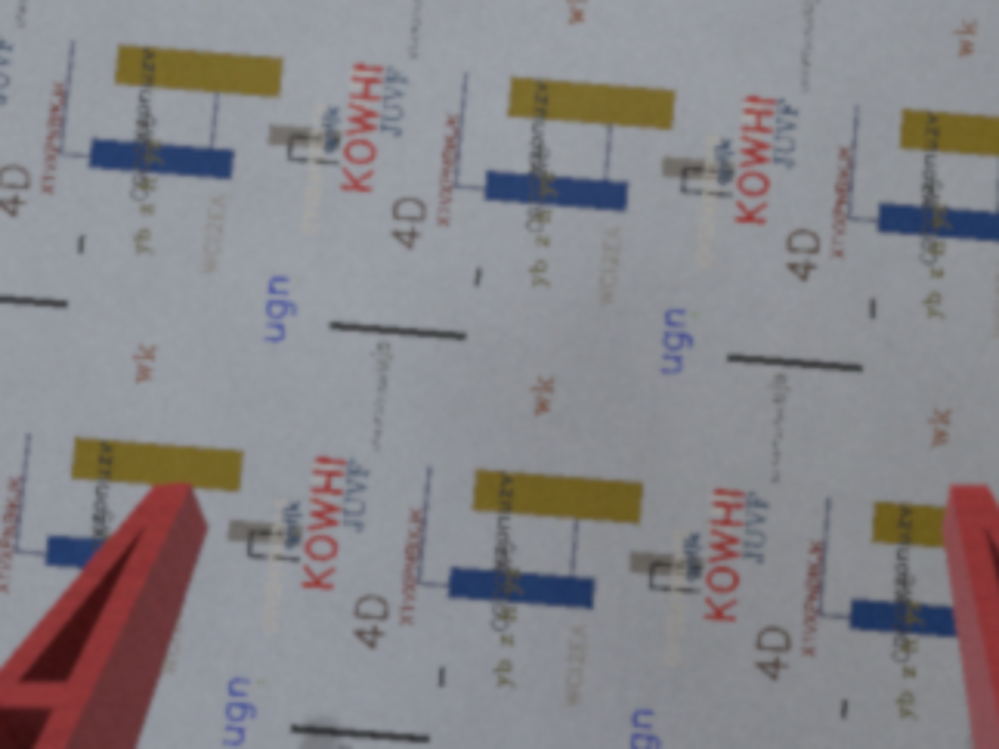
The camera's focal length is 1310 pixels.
Input: Under 10 cm from my fingertips to the sheet of paper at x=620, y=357?
Output: yep
Input: Under 6.6 cm from my fingertips to the surface at x=258, y=10?
Output: nope
